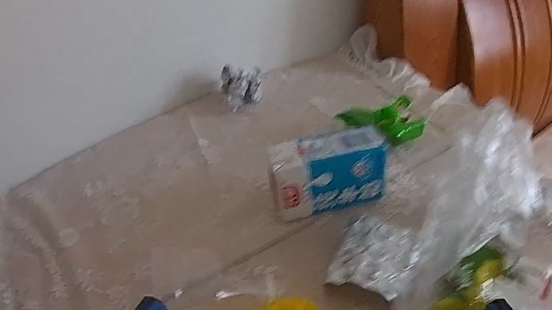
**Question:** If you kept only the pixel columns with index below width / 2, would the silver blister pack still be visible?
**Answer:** no

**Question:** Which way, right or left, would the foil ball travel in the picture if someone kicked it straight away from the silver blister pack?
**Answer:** left

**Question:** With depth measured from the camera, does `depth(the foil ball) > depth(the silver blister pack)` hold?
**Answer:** yes

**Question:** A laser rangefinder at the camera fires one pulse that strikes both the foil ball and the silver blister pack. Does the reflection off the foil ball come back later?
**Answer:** yes

